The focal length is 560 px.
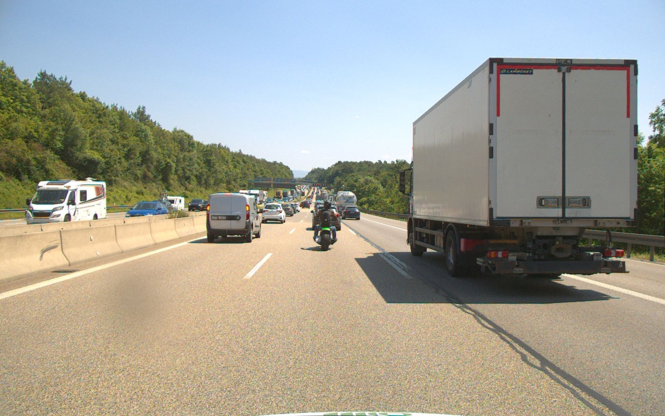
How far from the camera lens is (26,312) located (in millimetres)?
8027

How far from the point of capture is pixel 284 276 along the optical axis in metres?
12.0

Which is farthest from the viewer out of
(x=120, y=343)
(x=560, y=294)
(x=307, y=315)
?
(x=560, y=294)

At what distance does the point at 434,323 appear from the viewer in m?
7.44

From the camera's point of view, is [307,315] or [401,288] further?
[401,288]

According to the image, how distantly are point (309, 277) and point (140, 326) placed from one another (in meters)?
5.32

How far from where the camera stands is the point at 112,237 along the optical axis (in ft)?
53.5

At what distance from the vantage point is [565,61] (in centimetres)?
909

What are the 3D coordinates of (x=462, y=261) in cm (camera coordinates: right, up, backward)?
(265, -114, -1185)

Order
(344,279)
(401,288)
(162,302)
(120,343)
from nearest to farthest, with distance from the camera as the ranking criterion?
1. (120,343)
2. (162,302)
3. (401,288)
4. (344,279)

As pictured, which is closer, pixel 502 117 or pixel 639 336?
pixel 639 336

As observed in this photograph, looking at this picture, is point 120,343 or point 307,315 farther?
point 307,315

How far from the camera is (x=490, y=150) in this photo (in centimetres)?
961

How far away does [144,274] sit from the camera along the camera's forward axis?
40.2 ft

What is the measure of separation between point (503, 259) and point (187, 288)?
561 centimetres

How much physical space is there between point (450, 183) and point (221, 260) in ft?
21.9

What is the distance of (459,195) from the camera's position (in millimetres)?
11701

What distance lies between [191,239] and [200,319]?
1747 cm

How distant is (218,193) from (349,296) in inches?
550

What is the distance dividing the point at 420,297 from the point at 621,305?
3124 mm

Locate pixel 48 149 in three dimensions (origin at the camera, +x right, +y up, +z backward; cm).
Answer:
(-3825, 690, -7389)

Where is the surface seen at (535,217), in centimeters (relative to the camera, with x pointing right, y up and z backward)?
(320, -20, -904)

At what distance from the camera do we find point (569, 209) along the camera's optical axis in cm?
911
